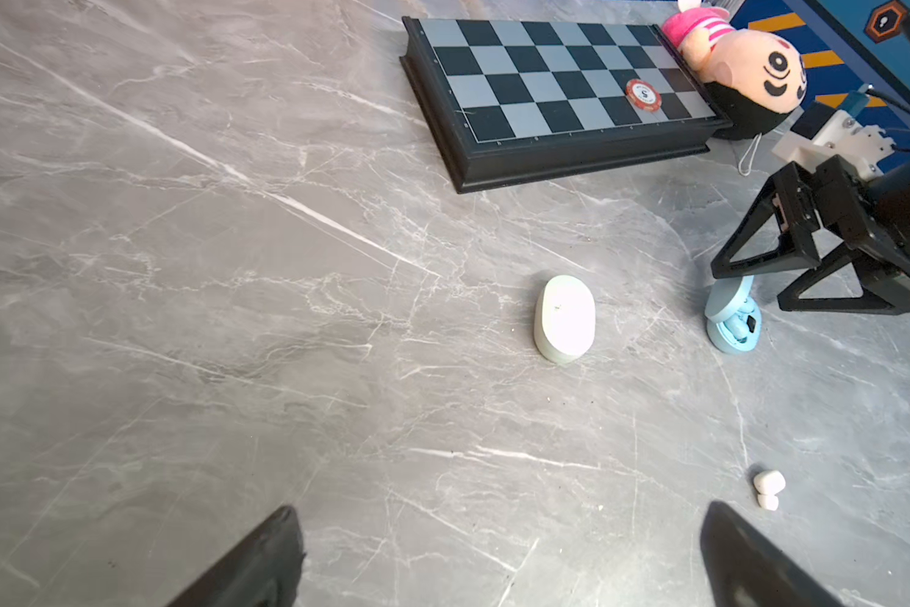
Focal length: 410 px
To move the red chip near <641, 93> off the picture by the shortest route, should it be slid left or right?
Right
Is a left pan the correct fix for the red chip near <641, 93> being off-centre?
No
